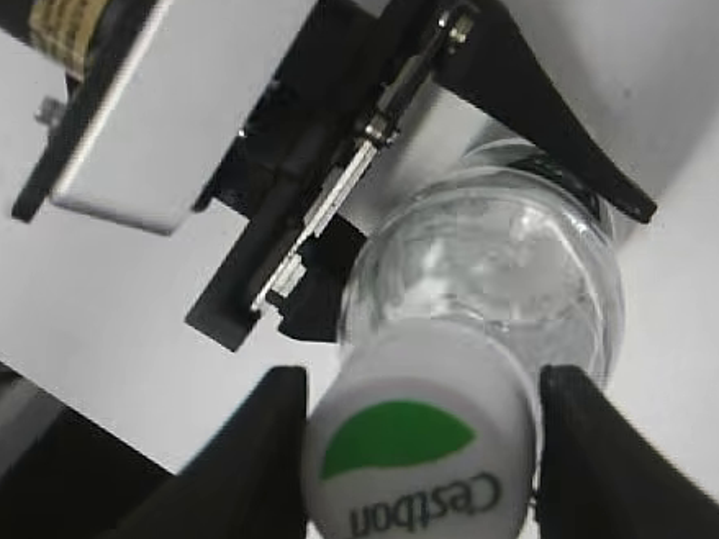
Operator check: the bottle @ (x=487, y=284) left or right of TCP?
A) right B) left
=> A) right
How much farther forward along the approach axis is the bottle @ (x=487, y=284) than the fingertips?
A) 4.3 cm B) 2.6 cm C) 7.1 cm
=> B) 2.6 cm
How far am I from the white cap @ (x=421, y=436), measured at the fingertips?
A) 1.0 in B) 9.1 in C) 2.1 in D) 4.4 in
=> A) 1.0 in
